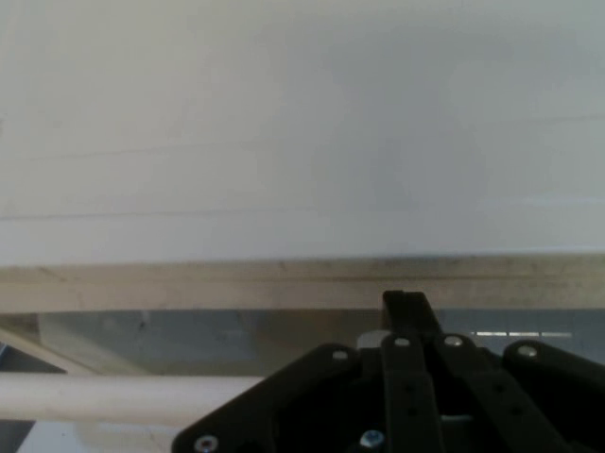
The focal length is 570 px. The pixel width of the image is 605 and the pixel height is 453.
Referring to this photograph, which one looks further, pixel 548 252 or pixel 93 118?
pixel 93 118

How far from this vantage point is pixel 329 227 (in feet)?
0.693

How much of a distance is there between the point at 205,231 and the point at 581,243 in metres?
0.133

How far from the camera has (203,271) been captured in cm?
22.1

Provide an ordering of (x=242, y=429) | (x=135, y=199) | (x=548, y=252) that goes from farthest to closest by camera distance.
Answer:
(x=135, y=199)
(x=548, y=252)
(x=242, y=429)

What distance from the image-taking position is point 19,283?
246 mm

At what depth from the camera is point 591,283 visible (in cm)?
20.4

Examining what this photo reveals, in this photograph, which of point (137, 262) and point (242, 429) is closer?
point (242, 429)

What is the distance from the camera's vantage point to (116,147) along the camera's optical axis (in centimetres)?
24.8

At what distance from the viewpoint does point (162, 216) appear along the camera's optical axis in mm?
228

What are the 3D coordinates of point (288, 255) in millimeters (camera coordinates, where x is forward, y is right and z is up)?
(210, -5, -11)

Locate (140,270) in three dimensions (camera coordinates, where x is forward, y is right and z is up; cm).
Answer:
(22.5, -6.4, -1.8)

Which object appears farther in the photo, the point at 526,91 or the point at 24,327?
the point at 24,327

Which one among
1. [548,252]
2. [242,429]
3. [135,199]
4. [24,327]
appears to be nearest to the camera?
[242,429]

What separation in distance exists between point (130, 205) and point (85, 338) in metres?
0.160

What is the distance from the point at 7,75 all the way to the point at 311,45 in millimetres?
151

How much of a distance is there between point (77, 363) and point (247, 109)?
23.2 cm

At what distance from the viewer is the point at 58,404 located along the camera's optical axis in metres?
0.220

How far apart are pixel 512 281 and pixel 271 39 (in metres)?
0.146

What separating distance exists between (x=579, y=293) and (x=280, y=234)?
0.112 meters

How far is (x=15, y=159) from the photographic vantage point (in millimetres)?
256

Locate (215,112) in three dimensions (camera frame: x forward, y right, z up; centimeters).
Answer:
(24.5, -3.8, 4.9)

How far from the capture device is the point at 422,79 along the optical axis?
0.231 metres
